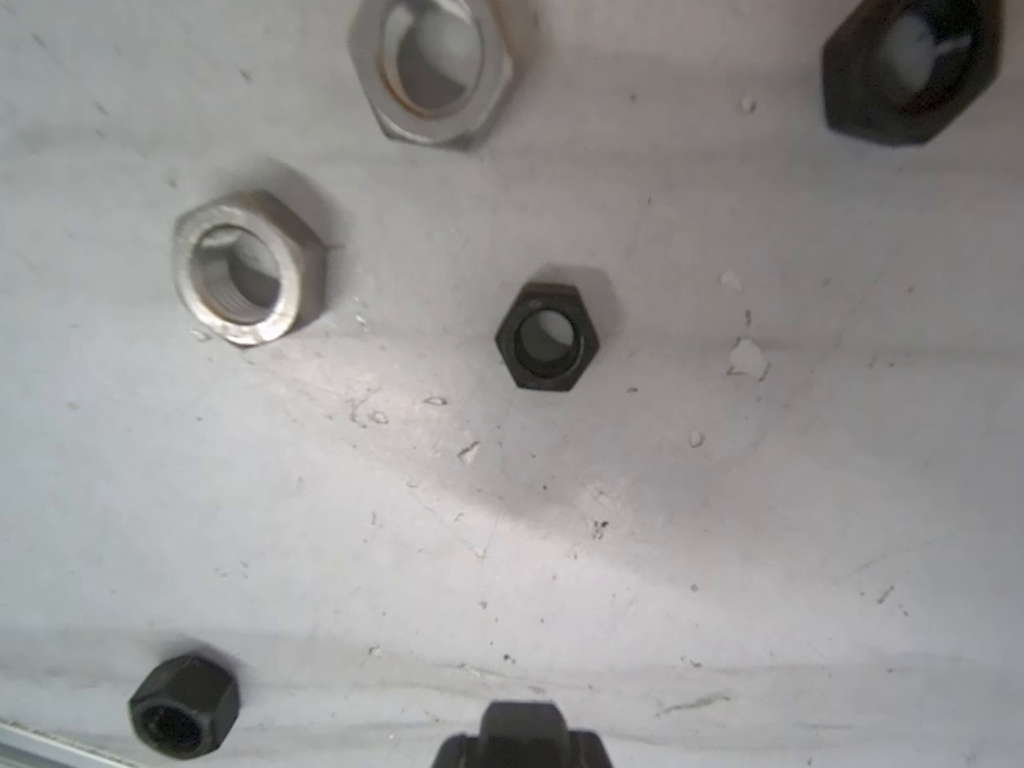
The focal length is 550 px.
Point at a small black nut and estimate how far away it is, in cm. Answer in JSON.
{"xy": [545, 330], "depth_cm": 11.1}
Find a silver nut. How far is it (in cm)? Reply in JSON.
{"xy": [249, 255], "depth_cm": 10.4}
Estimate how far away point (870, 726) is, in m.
0.15
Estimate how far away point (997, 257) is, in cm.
10.2
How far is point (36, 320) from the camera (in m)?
0.12
